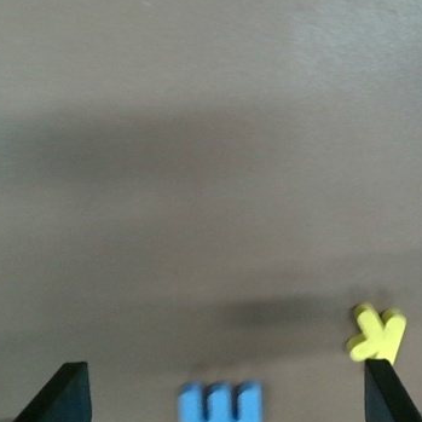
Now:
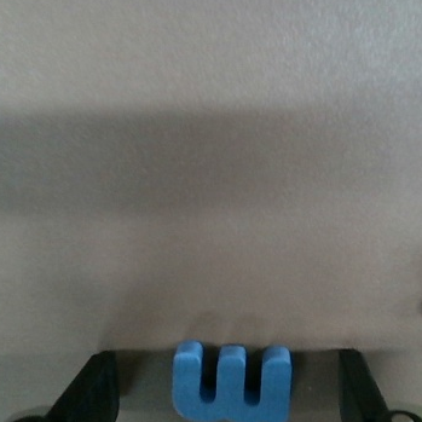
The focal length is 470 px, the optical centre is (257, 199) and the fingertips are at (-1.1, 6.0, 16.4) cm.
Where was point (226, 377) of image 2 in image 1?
[216, 406]
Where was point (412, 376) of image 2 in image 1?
[341, 395]
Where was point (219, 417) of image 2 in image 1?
out of view
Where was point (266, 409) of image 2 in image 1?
out of view
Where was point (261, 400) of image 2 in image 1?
[241, 419]
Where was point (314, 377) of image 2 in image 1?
[277, 399]
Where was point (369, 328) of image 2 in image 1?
[309, 364]
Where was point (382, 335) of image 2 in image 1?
[318, 368]
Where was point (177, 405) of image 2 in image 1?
out of view
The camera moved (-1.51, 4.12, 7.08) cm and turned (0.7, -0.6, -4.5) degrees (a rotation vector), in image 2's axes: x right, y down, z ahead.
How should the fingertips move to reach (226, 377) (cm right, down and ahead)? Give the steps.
Same point in image 1: (216, 406)
Lens distortion: small
Without the rotation = (216, 406) rotated by (-0.7, 0.6, 4.5) degrees = (204, 409)
Parallax in y = 409 - 377 = 32 px
Pixels from centre = 409 - 199 = 210 px
Depth = (focal length * move down - pixels from centre * move ahead) / parallax = (470 * 4.12 - 210 * 7.08) / 32 = (1936.4 - 1486.8) / 32 = 449.6 / 32 = 14.1 cm
Right of the camera = (x - centre x) * depth / focal length = (226 - 257) * 14.1 / 470 = -0.9 cm
Down from the camera = (y - centre y) * depth / focal length = (377 - 199) * 14.1 / 470 = 5.3 cm
Offset = (right, down, depth) - fingertips = (-0.9, 5.3, 14.1) - (-1.1, 6.0, 16.4) = (0.2, -0.7, -2.3) cm
Would the fingertips close on that exact spot? yes
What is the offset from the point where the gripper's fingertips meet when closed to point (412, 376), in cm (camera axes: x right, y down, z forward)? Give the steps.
Same point in image 1: (341, 395)
Lens distortion: small
Without the rotation = (341, 395) rotated by (-0.7, 0.6, 4.5) degrees = (331, 408)
Parallax in x = 331 - 412 = -81 px
Pixels from centre = 331 - 257 = 74 px
Depth = (focal length * move right - pixels from centre * move ahead) / parallax = (470 * (-1.51) - 74 * 7.08) / (-81) = (-709.7 - 523.92) / (-81) = -1233.62 / (-81) = 15.2 cm
Right of the camera = (x - centre x) * depth / focal length = (412 - 257) * 15.2 / 470 = 5.0 cm
Down from the camera = (y - centre y) * depth / focal length = (376 - 199) * 15.2 / 470 = 5.7 cm
Offset = (right, down, depth) - fingertips = (5.0, 5.7, 15.2) - (-1.1, 6.0, 16.4) = (6.1, -0.3, -1.2) cm
Would the fingertips close on that exact spot? no
